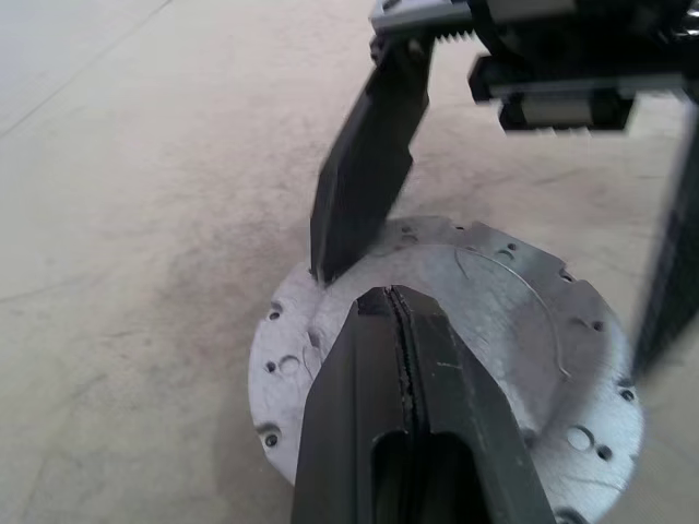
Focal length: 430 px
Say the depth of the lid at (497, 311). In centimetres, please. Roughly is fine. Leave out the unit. 12
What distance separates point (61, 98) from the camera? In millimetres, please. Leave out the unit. 287
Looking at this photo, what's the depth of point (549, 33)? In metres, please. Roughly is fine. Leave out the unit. 0.10
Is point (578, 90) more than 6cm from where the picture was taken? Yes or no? yes
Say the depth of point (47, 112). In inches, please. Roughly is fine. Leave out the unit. 11
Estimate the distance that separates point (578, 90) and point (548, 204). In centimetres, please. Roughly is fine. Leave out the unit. 7
